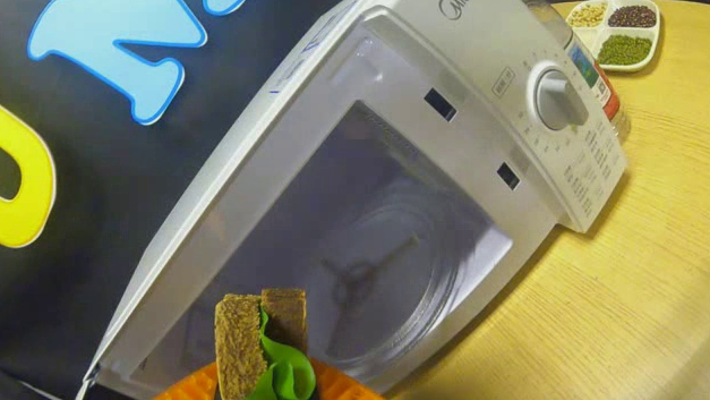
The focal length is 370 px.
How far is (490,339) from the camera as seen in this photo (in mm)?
273

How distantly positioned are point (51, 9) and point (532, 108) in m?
0.65

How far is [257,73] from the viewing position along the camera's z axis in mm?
493

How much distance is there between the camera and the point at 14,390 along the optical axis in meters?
0.50

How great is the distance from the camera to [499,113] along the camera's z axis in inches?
7.77

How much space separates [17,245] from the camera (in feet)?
1.56

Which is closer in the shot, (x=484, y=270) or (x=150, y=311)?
(x=150, y=311)

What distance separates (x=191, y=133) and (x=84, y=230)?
0.913ft

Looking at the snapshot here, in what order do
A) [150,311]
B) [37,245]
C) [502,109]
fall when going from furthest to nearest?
[37,245] → [502,109] → [150,311]

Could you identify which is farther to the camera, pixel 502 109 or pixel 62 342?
pixel 62 342

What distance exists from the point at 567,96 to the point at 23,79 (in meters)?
0.70

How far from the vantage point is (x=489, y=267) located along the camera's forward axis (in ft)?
0.88

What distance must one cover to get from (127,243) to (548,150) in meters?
0.61

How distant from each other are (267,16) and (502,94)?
41.2cm

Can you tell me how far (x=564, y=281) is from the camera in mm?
253

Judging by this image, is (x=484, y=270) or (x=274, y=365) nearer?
(x=274, y=365)

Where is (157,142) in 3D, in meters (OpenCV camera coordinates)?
(-0.290, -0.104, 0.494)

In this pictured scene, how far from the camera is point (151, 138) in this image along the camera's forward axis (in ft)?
1.60

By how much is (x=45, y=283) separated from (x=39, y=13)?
58.4 centimetres

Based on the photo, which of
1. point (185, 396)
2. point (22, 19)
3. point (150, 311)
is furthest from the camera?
point (22, 19)

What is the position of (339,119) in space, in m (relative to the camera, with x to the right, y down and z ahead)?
(-0.006, -0.043, 0.172)

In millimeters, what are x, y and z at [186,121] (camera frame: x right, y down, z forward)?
(-242, -136, 495)

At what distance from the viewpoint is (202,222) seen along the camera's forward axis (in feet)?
0.53
